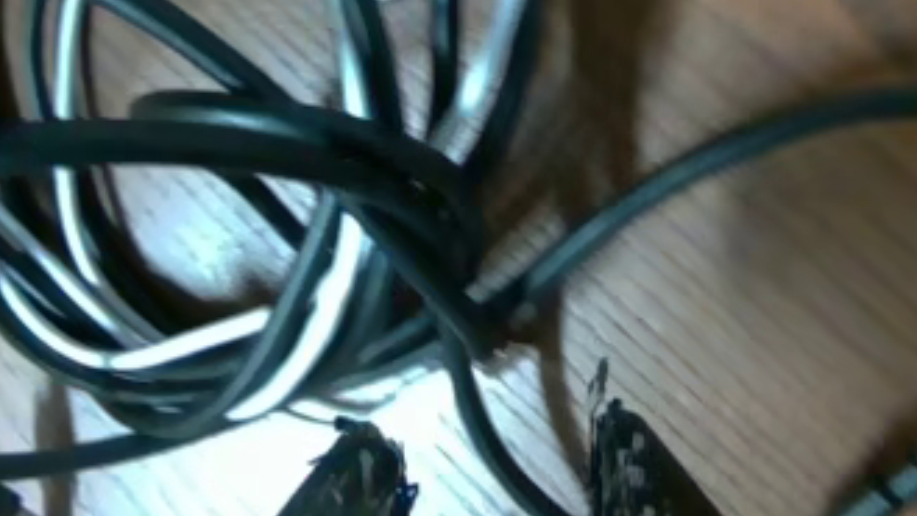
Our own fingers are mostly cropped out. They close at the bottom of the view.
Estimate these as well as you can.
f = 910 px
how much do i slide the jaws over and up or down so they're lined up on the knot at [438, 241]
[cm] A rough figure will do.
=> 0 centimetres to the left, 1 centimetre up
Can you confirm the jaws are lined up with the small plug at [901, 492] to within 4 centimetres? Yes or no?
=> no
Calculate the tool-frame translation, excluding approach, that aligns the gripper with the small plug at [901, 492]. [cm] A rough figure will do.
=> 7 centimetres to the right / 4 centimetres down
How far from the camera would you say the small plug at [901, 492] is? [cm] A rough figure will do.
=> 15 centimetres
